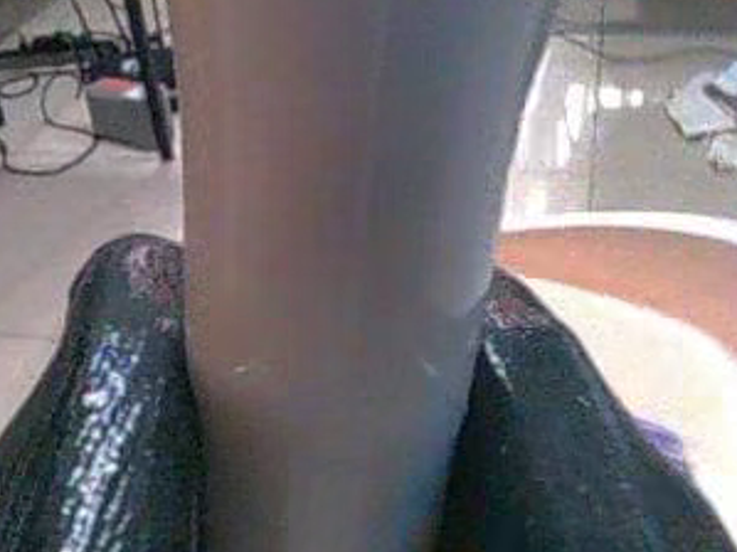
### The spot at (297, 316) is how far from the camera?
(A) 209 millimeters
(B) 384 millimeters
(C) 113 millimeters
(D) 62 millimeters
D

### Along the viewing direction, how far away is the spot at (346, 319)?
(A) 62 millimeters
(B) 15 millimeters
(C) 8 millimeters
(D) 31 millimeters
A

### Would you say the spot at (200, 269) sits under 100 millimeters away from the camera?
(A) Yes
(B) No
A

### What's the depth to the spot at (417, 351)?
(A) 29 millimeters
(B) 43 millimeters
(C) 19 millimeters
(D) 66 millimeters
D

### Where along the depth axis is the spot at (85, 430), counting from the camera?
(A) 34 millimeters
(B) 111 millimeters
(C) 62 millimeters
C

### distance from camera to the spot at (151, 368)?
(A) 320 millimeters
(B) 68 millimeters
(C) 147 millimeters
B

